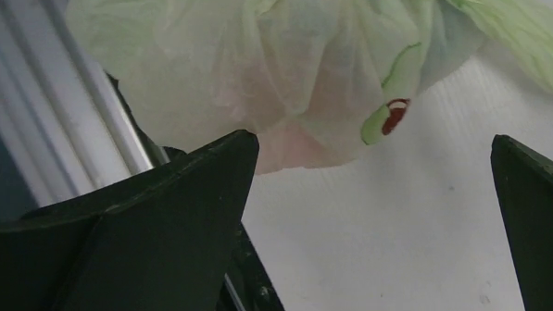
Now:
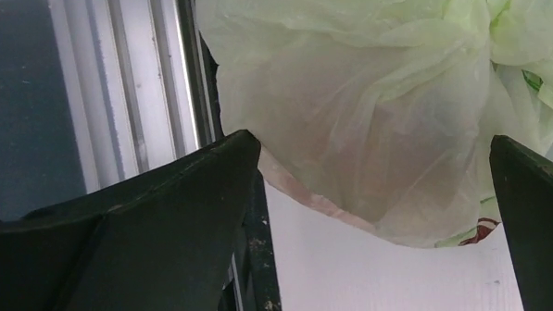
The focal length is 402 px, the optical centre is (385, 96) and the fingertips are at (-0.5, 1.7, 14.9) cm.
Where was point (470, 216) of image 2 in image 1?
[376, 91]
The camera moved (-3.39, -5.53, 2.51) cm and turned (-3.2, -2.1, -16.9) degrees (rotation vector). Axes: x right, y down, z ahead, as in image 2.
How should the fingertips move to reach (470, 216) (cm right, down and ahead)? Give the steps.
In image 1: (376, 91)
Lens distortion: small
Corrected for the turn = (376, 91) rotated by (3.2, 2.1, 16.9) degrees = (396, 69)
Parallax in y = 69 - 216 = -147 px
Pixels from centre = 69 - 96 = -27 px
Depth = (focal length * move down - pixels from centre * move ahead) / parallax = (402 * (-5.53) - (-27) * 2.51) / (-147) = (-2223.06 - (-67.77)) / (-147) = -2155.29 / (-147) = 14.7 cm
Right of the camera = (x - centre x) * depth / focal length = (470 - 385) * 14.7 / 402 = 3.1 cm
Down from the camera = (y - centre y) * depth / focal length = (216 - 96) * 14.7 / 402 = 4.4 cm
Offset = (right, down, depth) - fingertips = (3.1, 4.4, 14.7) - (-0.5, 1.7, 14.9) = (3.6, 2.7, -0.2) cm
Between the fingers? maybe
